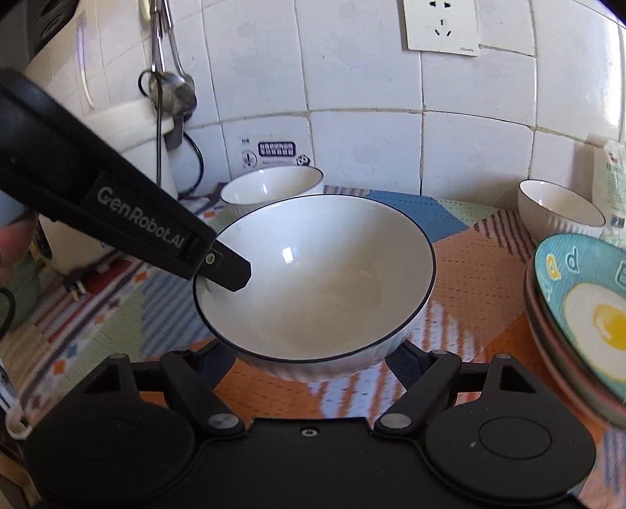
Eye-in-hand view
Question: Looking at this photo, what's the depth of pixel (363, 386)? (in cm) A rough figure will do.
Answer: 17

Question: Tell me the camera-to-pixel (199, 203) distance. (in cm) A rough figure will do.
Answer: 46

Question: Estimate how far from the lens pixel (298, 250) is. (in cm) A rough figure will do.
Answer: 17

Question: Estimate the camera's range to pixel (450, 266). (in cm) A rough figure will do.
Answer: 26

